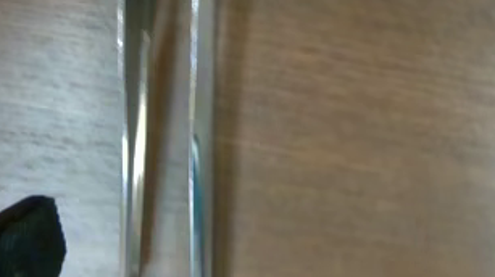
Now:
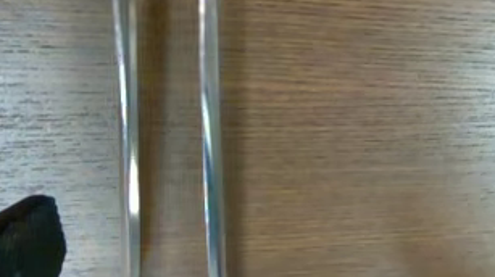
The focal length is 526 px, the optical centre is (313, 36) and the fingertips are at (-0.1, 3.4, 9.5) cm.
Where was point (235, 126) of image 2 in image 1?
[228, 175]
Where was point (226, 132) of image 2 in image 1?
[218, 179]
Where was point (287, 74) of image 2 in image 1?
[277, 139]
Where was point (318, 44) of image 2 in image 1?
[306, 118]
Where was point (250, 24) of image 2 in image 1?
[245, 93]
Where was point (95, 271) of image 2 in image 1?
[102, 272]
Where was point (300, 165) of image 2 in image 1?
[287, 218]
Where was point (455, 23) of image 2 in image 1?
[439, 118]
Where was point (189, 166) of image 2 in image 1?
[185, 201]
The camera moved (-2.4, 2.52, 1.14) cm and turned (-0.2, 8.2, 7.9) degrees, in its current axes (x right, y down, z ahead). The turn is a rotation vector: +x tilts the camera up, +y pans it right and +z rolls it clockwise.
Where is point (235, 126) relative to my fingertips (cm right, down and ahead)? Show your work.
Same point in image 1: (228, 175)
Lens distortion: small
With the camera's turn undone = (228, 175) rotated by (0.2, -8.2, -7.9) degrees = (170, 193)
Shift in y = 193 - 126 = 67 px
Pixels from centre = 193 - 36 = 157 px
Depth = (focal length * move down - pixels from centre * move ahead) / shift = (526 * 2.52 - 157 * 1.14) / 67 = (1325.52 - 178.98) / 67 = 1146.54 / 67 = 17.1 cm
Right of the camera = (x - centre x) * depth / focal length = (235 - 313) * 17.1 / 526 = -2.5 cm
Down from the camera = (y - centre y) * depth / focal length = (126 - 36) * 17.1 / 526 = 2.9 cm
Offset = (right, down, depth) - fingertips = (-2.5, 2.9, 17.1) - (-0.1, 3.4, 9.5) = (-2.4, -0.5, 7.6) cm
If I closed now, would that point be between the fingertips? no
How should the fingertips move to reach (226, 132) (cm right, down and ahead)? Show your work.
Same point in image 1: (218, 179)
Lens distortion: small
With the camera's turn undone = (218, 179) rotated by (0.2, -8.2, -7.9) degrees = (160, 199)
Shift in y = 199 - 132 = 67 px
Pixels from centre = 199 - 36 = 163 px
Depth = (focal length * move down - pixels from centre * move ahead) / shift = (526 * 2.52 - 163 * 1.14) / 67 = (1325.52 - 185.82) / 67 = 1139.7 / 67 = 17.0 cm
Right of the camera = (x - centre x) * depth / focal length = (226 - 313) * 17.0 / 526 = -2.8 cm
Down from the camera = (y - centre y) * depth / focal length = (132 - 36) * 17.0 / 526 = 3.1 cm
Offset = (right, down, depth) - fingertips = (-2.8, 3.1, 17.0) - (-0.1, 3.4, 9.5) = (-2.7, -0.3, 7.5) cm
If I closed now, would that point be between the fingertips? no
